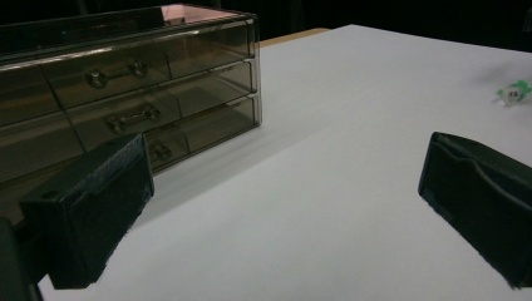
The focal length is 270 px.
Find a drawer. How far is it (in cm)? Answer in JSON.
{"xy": [28, 102], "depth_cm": 15.3}
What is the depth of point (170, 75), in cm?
19.9
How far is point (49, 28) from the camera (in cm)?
23.5
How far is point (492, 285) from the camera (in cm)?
14.5
